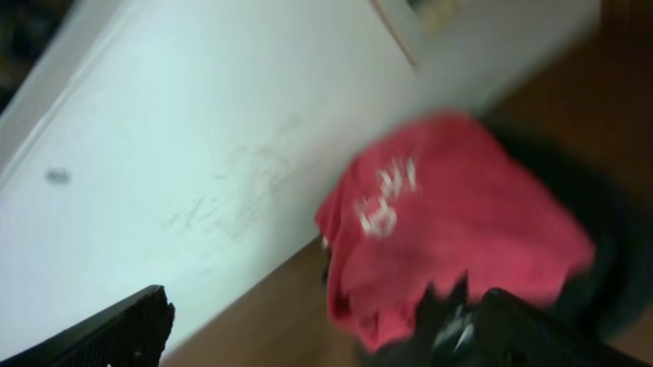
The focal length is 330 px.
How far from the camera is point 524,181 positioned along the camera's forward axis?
28.6cm

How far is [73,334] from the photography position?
0.06 metres

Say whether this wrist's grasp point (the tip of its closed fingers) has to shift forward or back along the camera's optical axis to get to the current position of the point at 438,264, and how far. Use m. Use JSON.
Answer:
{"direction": "forward", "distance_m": 0.180}

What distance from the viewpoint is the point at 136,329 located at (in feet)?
0.26

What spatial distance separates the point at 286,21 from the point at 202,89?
0.331ft

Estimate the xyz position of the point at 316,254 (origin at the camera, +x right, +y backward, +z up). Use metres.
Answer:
(-0.011, -0.519, -0.113)

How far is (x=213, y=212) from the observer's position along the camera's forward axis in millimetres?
431

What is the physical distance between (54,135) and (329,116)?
0.884ft

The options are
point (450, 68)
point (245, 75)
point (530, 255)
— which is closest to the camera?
point (530, 255)

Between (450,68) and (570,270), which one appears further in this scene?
(450,68)

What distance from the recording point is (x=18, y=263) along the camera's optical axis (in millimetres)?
388

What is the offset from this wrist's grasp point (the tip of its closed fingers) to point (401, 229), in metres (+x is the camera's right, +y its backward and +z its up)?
(0.071, -0.208, -0.009)

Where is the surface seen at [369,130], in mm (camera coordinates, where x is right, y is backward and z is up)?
(59, -420, 65)

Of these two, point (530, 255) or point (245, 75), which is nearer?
point (530, 255)

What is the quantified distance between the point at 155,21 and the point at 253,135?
0.14 meters

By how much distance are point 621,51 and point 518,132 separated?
0.18m

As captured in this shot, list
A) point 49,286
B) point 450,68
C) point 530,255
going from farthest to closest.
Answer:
point 49,286 > point 450,68 > point 530,255

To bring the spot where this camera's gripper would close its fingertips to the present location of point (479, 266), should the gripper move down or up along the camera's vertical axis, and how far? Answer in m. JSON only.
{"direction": "down", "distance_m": 0.032}

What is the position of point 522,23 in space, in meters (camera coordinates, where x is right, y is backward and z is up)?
(0.232, -0.382, 0.185)

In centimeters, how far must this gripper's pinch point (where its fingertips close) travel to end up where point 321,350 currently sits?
39.0

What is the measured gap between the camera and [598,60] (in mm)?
401

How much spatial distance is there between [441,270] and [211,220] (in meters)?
0.30

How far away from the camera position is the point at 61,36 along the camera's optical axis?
0.29 m

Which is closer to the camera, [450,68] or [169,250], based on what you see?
[450,68]

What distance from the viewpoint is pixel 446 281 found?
0.27 metres

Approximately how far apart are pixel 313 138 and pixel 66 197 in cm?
27.5

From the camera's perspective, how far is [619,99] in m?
0.37
